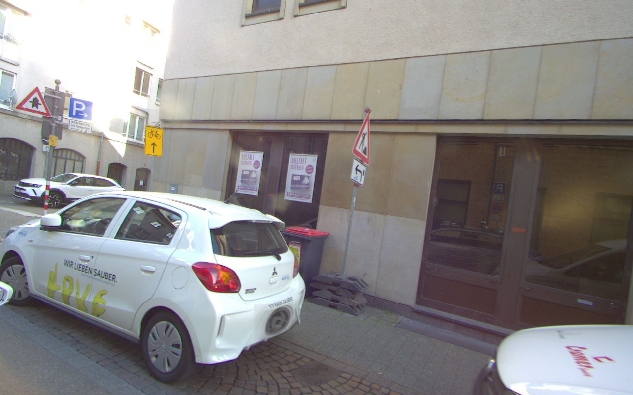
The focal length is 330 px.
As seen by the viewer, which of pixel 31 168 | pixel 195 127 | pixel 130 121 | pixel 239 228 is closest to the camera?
pixel 239 228

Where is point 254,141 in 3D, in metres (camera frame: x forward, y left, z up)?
(6.80, 1.32, 1.31)

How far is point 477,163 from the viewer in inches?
186

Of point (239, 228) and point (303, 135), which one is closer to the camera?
point (239, 228)

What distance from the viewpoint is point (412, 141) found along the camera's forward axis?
505cm

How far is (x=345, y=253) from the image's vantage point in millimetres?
5458

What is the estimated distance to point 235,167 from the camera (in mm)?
7028

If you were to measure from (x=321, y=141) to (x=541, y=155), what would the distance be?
11.1 ft

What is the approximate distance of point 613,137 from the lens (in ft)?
13.0

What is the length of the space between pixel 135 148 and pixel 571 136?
21324 millimetres

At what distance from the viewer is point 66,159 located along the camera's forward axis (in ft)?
54.7

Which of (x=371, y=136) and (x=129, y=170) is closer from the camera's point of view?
(x=371, y=136)

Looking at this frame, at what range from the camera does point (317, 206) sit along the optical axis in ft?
19.6

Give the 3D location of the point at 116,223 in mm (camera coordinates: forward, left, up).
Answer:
(3116, 1931, -156)

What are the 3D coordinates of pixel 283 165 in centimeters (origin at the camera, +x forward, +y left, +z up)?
(628, 67, 76)

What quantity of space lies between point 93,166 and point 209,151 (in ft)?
47.4

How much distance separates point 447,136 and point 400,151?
708 millimetres

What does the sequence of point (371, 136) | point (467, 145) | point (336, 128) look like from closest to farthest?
point (467, 145) < point (371, 136) < point (336, 128)

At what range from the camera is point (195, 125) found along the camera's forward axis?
24.2 feet

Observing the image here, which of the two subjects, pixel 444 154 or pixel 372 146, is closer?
pixel 444 154

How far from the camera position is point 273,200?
21.1 ft

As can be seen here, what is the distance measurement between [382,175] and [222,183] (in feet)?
11.6

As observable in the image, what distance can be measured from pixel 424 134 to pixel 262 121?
10.4ft
